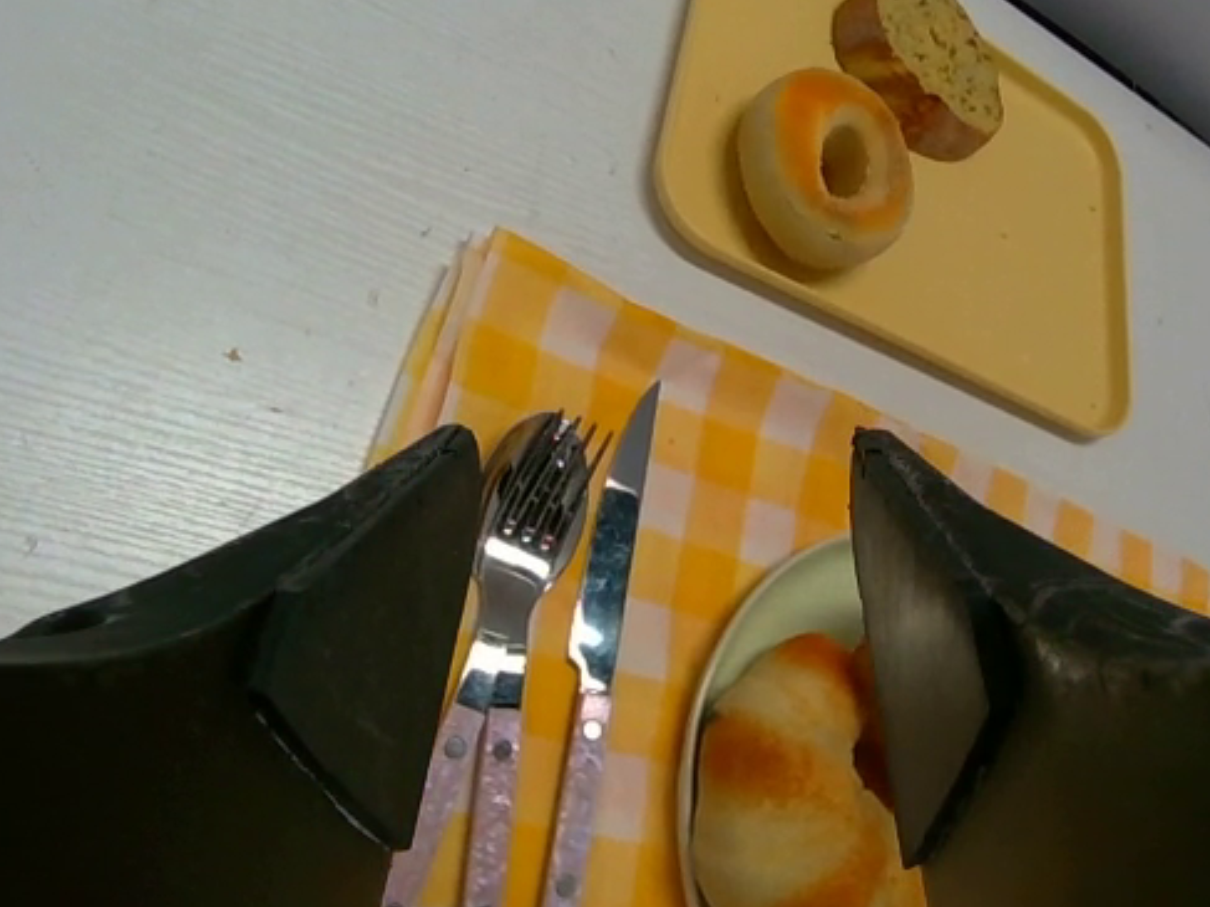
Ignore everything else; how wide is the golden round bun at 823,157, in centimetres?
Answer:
7.5 cm
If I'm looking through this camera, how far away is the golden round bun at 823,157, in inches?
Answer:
17.3 in
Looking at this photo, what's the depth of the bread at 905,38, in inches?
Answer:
19.9 in
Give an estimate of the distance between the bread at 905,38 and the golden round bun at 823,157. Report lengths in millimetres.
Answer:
112 mm
